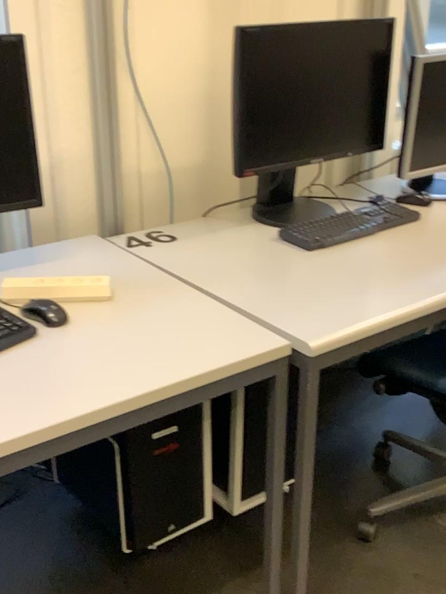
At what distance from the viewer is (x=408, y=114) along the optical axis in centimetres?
249

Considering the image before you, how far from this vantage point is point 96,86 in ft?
7.11

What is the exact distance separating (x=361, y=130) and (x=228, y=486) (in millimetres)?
1060

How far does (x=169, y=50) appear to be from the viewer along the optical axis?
7.58ft

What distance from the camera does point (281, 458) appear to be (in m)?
2.02

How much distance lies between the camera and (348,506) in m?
2.33

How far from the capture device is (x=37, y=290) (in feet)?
6.12

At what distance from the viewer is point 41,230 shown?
93.3 inches

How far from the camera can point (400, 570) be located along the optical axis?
2.11 meters

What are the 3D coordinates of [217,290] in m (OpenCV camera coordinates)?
(-0.01, -0.01, 1.91)

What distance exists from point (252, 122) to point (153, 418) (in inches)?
35.4

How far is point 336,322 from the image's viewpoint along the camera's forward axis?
1.76m

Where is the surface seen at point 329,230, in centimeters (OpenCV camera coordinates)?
(28, -18, 226)

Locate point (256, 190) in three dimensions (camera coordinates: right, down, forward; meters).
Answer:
(0.09, -0.29, 2.34)
